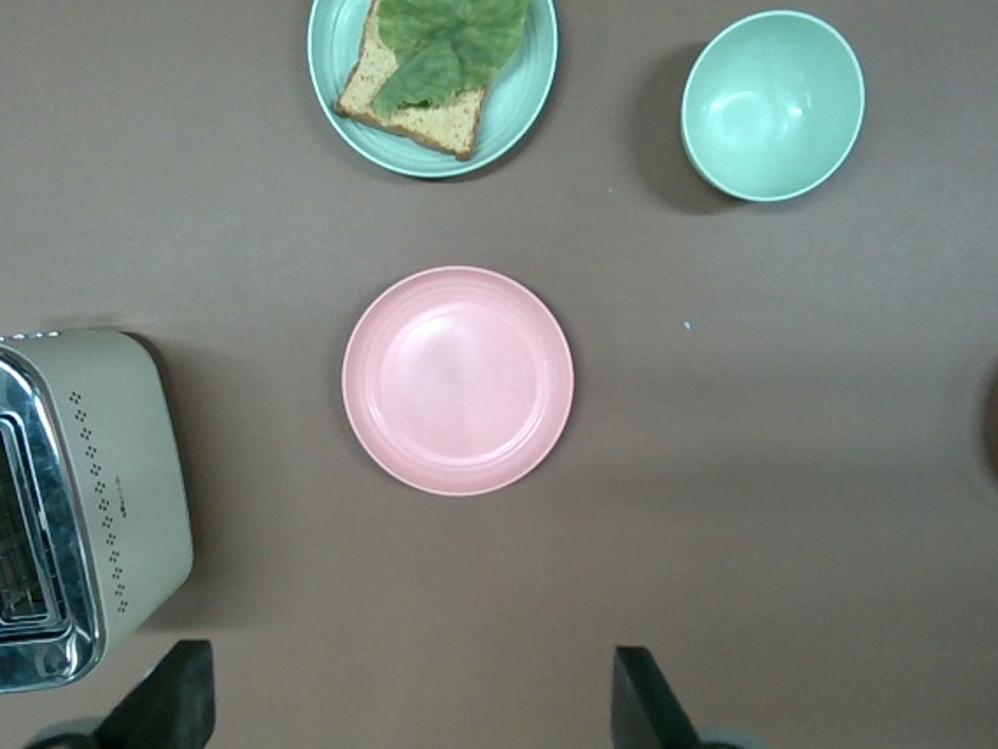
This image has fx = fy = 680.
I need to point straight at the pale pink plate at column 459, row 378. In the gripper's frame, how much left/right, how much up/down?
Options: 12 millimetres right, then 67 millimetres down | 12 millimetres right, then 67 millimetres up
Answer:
12 millimetres right, then 67 millimetres up
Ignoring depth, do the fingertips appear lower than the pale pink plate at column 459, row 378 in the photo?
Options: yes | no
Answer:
yes
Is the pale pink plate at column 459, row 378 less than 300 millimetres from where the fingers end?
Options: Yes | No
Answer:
No
